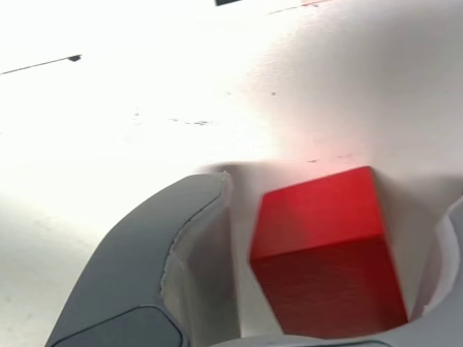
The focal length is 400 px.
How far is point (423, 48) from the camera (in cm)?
11.6
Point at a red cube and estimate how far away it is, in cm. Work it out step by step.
Pixel: (319, 254)
Edge pixels: (257, 277), (386, 245)
Apparent size = √((386 - 257)² + (277 - 245)²) = 133 px
Actual size ≈ 4.0 cm
Distance = focal length × actual size / apparent size = 400 × 4.0 / 133 = 12.0 cm
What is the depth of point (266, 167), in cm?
14.7
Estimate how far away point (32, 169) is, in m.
0.168
